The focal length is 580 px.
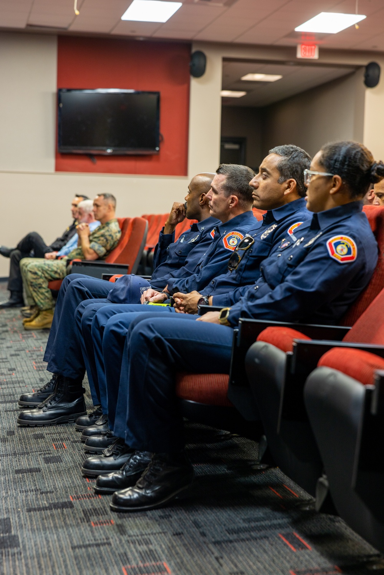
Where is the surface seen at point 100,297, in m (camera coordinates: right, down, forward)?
(-0.42, 0.05, 2.63)

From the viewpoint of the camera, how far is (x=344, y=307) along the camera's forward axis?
1644mm

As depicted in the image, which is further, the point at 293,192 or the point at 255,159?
the point at 255,159

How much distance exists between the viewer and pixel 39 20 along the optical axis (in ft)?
22.8

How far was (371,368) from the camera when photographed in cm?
111

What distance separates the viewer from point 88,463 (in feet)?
6.21

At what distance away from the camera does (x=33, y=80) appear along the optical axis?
24.9 ft

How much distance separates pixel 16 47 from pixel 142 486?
7247 mm

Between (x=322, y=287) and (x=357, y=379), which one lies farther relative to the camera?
(x=322, y=287)

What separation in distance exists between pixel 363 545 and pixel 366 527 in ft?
1.19

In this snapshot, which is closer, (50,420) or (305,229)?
(305,229)

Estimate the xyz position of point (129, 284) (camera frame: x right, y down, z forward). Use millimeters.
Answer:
(-284, -16, 2609)

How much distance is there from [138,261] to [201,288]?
6.72 ft

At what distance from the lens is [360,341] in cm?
148

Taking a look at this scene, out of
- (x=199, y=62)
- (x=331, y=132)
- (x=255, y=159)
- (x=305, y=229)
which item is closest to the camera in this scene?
(x=305, y=229)

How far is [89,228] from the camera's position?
199 inches

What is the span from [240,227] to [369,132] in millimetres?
6461

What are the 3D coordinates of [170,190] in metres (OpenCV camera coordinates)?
(-0.30, -1.35, 8.06)

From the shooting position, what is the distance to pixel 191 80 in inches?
307

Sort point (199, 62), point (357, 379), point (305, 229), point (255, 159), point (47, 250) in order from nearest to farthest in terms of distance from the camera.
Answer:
1. point (357, 379)
2. point (305, 229)
3. point (47, 250)
4. point (199, 62)
5. point (255, 159)

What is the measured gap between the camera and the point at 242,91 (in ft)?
35.1

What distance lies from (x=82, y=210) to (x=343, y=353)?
4384 mm

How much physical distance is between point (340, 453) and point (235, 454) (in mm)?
1037
